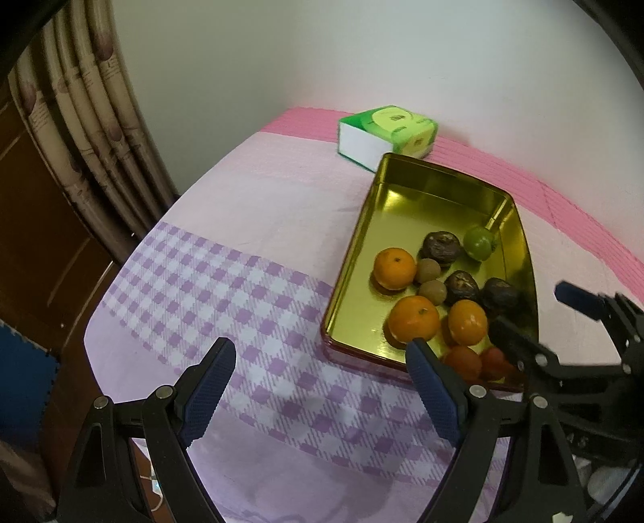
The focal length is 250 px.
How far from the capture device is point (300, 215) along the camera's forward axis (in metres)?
0.274

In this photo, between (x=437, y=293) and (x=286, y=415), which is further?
(x=437, y=293)

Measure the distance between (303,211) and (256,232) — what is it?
59 mm

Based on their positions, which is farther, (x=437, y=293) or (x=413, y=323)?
(x=437, y=293)

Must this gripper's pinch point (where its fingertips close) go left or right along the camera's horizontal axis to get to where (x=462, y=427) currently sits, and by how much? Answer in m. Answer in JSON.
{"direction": "right", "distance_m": 0.044}

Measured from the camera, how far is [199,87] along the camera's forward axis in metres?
0.486

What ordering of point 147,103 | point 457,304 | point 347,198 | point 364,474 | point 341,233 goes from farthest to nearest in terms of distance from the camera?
point 147,103 > point 347,198 > point 341,233 > point 457,304 > point 364,474

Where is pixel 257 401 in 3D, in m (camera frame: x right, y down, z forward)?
(-0.049, 0.100, 0.171)

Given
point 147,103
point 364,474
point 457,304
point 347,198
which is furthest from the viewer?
point 147,103

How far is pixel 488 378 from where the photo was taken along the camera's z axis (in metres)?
0.155

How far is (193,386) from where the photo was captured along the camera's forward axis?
0.072m

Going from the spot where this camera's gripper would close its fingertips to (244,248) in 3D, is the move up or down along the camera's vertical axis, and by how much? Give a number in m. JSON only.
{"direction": "up", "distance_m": 0.061}

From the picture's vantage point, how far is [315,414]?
0.548 feet

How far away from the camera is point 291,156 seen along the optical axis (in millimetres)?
347

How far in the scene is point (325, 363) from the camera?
7.42 inches

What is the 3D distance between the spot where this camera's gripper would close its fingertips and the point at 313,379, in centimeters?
7.1

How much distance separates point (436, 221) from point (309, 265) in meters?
0.159

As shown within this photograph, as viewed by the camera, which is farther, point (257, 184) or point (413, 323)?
point (257, 184)

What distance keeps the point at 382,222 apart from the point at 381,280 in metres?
0.085

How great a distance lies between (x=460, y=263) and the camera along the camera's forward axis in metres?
0.234

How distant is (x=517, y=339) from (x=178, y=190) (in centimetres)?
121.3

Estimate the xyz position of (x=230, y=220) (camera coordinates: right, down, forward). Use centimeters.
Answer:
(-10.6, -6.3, 27.6)

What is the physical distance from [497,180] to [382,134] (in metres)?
0.236

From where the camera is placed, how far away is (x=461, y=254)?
241mm

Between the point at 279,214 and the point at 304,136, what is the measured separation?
0.659 ft

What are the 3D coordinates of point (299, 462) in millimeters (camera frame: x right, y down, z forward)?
(-16, 141, 145)

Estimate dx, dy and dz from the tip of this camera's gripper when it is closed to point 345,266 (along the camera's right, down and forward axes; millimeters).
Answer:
(18, -40, 49)
